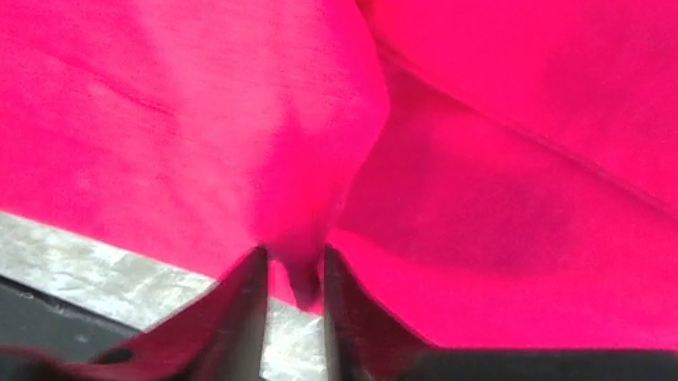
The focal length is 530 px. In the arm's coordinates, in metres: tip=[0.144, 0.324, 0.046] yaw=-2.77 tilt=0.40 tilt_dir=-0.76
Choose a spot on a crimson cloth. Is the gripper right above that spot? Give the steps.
Crimson cloth: pixel (463, 76)
Going straight down, the gripper lands at: (306, 229)
Offset right in the image ≈ 0.041 m
Offset up in the image ≈ 0.047 m
Image right, in the arm's axes = (cos(yaw), sin(yaw)) = (cos(-2.77), sin(-2.77)) = (-0.932, -0.363)
Image up, in the arm's axes = (-sin(yaw), cos(yaw)) = (0.363, -0.932)
Move = offset right · image right + offset up · image up = 0.041 · (-0.932, -0.363) + 0.047 · (0.363, -0.932) = (-0.021, -0.059) m
New position = tip + move = (0.144, 0.324) + (-0.021, -0.059) = (0.123, 0.265) m
Distance to move = √((-0.021)² + (-0.059)²) = 0.063 m
Lined up (within 0.02 m)? 0.063 ≥ 0.02, so no
